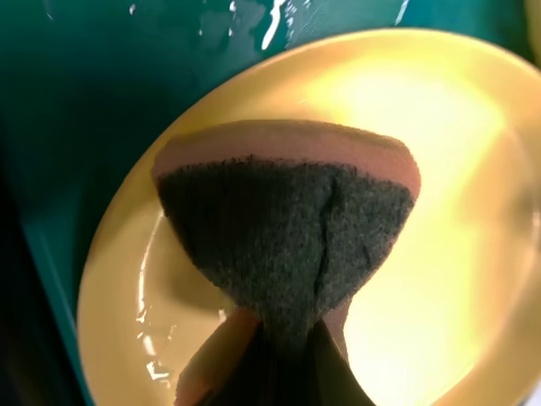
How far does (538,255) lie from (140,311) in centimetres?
15.4

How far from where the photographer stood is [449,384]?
0.167 metres

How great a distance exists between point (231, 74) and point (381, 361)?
13.1cm

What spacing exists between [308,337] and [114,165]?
0.245ft

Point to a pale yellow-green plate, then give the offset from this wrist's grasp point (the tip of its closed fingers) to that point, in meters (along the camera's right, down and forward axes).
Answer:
[469,169], offset (0.068, -0.046, 0.033)

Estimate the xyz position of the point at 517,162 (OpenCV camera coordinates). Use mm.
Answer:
(90, -15, 128)

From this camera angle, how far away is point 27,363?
127 mm

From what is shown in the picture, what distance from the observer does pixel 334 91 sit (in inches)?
4.29

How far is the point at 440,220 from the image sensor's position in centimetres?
13.6

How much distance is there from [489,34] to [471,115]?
28 mm

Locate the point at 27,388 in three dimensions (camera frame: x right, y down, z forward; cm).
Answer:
(-8.4, 6.4, 13.0)

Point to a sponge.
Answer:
(289, 214)

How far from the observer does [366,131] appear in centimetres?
11.4

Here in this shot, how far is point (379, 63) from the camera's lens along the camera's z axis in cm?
10.5

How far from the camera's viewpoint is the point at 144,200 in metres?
0.108

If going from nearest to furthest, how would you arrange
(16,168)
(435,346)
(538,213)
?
(16,168), (538,213), (435,346)

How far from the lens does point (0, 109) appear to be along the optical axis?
9.9 cm

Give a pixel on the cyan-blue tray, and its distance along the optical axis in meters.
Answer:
(51,103), 0.102 meters

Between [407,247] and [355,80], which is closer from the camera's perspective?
[355,80]

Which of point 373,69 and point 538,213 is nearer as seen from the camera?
point 373,69
